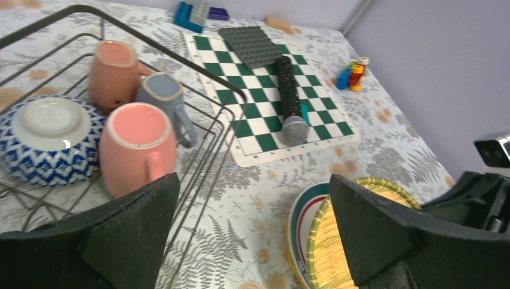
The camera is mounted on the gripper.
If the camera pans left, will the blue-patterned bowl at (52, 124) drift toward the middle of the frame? yes
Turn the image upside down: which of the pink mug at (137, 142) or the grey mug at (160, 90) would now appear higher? the pink mug
